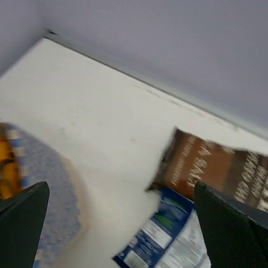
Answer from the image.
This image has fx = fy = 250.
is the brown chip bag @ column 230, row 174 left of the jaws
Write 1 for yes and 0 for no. 0
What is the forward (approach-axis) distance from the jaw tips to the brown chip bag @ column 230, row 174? Along where the gripper points, the separation between its tips and the brown chip bag @ column 230, row 174 is 17.5 cm.
